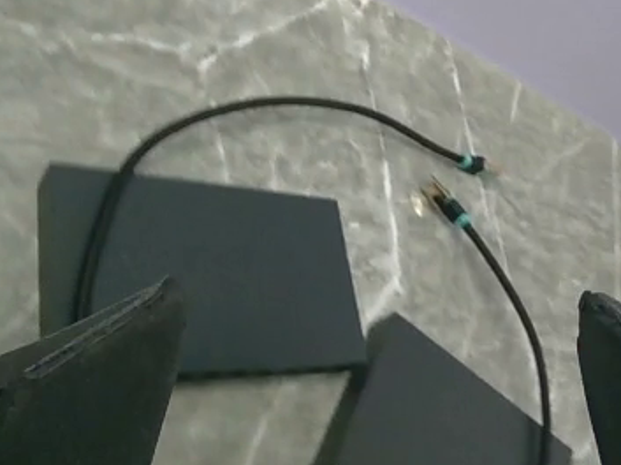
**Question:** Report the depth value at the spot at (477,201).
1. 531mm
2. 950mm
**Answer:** 1

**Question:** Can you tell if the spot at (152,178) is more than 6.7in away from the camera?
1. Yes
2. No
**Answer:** 1

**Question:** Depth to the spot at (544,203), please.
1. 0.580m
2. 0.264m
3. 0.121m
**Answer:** 1

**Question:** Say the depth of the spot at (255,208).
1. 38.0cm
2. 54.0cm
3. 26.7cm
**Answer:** 1

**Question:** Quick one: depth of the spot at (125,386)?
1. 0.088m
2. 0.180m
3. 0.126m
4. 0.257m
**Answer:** 3

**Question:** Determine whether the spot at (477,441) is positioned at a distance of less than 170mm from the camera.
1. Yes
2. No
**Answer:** 2

